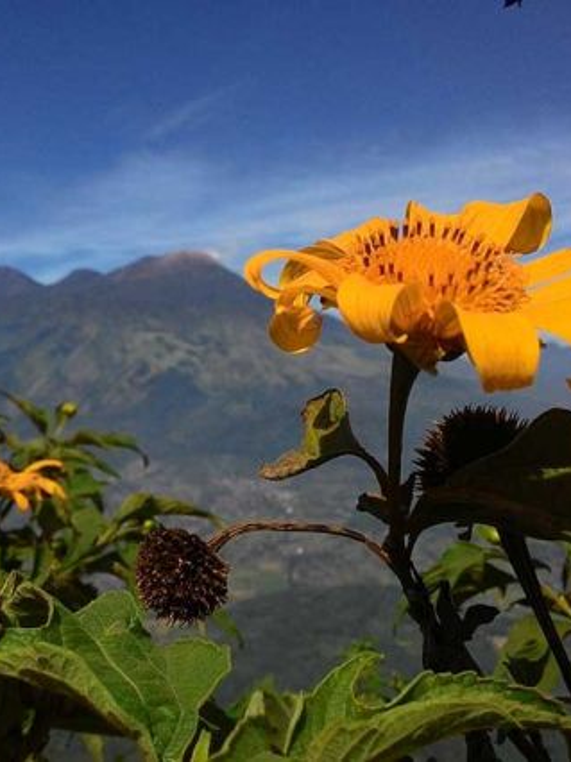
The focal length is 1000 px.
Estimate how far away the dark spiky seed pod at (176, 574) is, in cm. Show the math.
Edge pixels: (181, 528), (181, 624)
Physical size ~ 2.6 cm
Size in the image = 624 - 528 = 96 px
Distance from the camera = focal length * physical size / size in the image = 1000 * 2.6 / 96 = 27.1 cm
